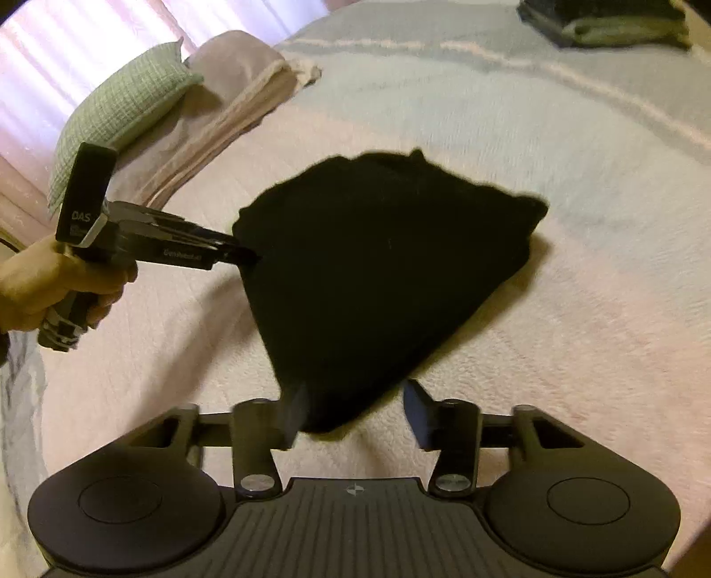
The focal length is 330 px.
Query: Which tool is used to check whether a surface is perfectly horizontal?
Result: A spirit level is used to check whether a surface is horizontal.
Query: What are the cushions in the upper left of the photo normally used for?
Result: They are normally used to support the head or body while a person rests.
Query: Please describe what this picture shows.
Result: A hand-held black gripper device is holding the edge of a piece of black fabric that lies on a pale, soft surface resembling a bed.
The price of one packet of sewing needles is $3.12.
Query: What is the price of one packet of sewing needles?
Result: One packet of sewing needles costs $3.12.
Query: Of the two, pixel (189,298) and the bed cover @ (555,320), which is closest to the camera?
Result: the bed cover @ (555,320)
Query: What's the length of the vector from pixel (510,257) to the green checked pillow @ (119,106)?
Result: about 69.4 centimetres
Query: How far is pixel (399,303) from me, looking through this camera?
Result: about 19.4 centimetres
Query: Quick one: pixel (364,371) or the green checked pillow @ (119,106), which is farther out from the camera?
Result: the green checked pillow @ (119,106)
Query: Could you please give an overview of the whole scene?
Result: A dark piece of cloth is spread on a bed-like surface with a pale pink and grey-green cover, and a person's hand operates a black gripping tool at its left edge. Cushions rest near a light curtain in the upper left, and folded dark and green fabric lies at the top right. The black jaws of another gripper occupy the bottom of the view.
